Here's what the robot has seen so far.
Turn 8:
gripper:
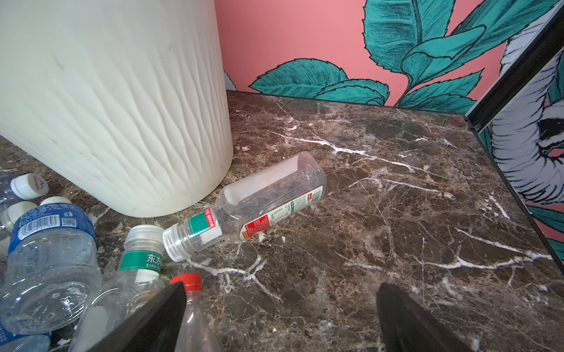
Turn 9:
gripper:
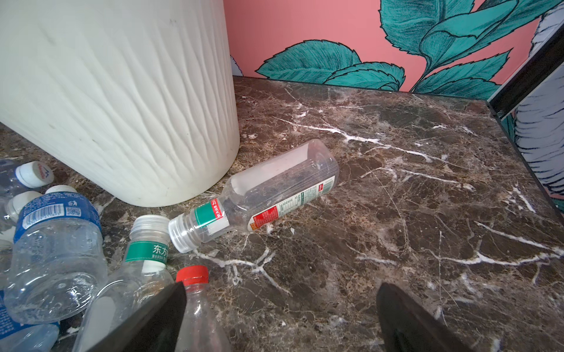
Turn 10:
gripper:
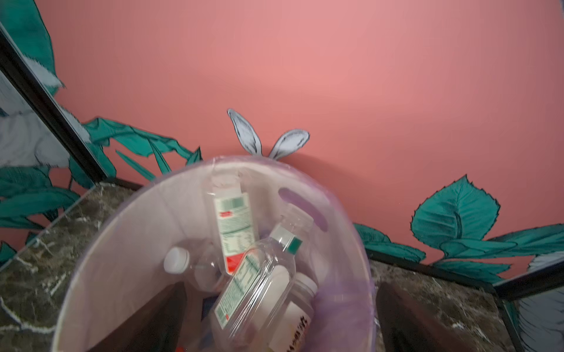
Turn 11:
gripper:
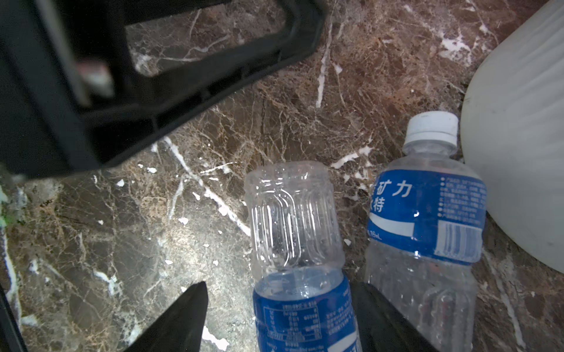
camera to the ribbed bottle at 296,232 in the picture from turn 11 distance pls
11.9 cm.
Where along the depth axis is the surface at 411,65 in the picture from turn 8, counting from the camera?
41.8 cm.
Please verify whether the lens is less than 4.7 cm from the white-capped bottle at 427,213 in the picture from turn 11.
No.
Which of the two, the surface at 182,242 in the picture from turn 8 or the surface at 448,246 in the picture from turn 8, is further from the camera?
The surface at 448,246 in the picture from turn 8.
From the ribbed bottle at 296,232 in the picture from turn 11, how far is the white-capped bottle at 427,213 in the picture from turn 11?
7.5 cm.
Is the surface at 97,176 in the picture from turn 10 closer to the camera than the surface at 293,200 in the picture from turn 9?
No.
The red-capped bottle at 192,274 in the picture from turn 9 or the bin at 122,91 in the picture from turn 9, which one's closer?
The bin.
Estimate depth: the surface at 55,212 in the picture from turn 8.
22.3 cm.
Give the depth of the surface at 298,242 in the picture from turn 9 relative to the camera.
25.2 cm.
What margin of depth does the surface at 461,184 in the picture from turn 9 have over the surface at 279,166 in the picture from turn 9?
5.8 cm.
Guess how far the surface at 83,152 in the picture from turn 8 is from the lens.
17.5 cm.
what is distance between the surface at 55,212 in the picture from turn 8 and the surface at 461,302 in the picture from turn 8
47.7 cm.
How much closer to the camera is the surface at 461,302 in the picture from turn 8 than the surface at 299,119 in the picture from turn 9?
14.3 cm.
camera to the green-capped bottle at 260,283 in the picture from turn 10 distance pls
21.8 cm.
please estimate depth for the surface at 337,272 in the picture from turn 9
23.2 cm.
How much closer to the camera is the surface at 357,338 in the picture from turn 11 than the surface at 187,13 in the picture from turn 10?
18.0 cm.
